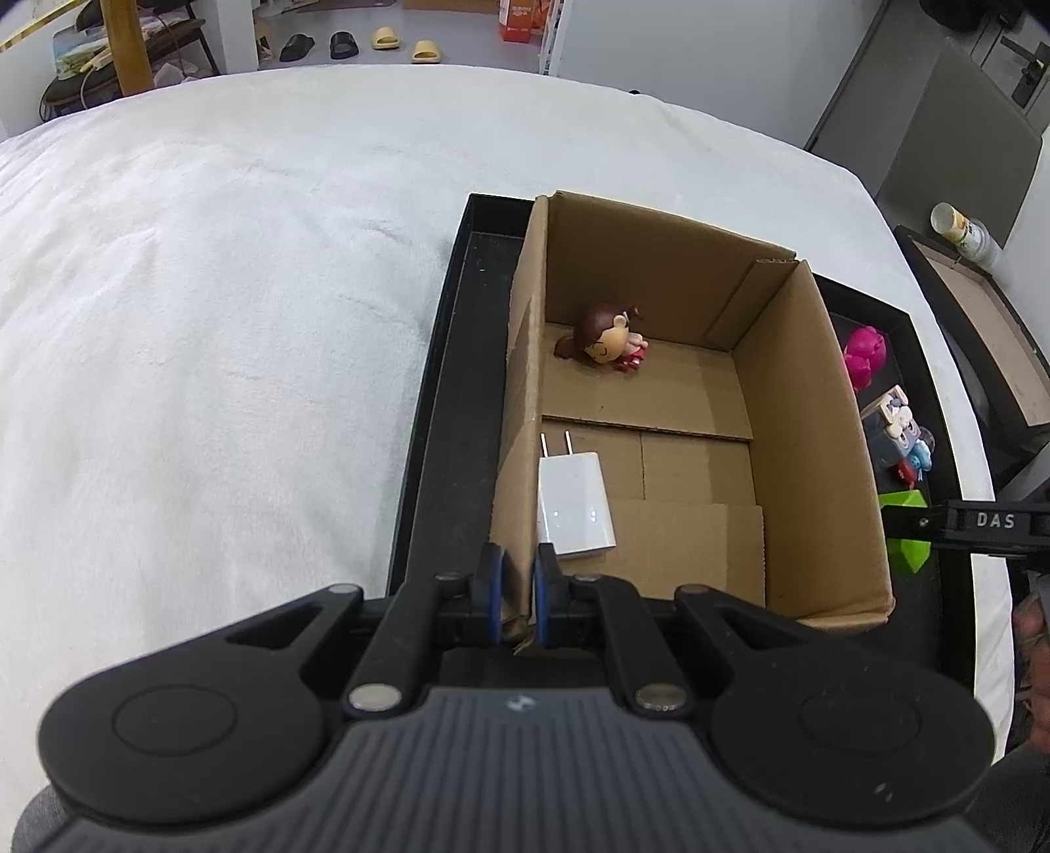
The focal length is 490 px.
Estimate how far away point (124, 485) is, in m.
0.210
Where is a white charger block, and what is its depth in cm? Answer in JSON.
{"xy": [574, 520], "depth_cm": 20.7}
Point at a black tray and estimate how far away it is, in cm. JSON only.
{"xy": [453, 448], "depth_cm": 24.7}
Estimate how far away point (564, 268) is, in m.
0.241
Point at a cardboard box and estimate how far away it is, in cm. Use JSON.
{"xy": [730, 448], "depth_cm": 26.3}
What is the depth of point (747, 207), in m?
0.409
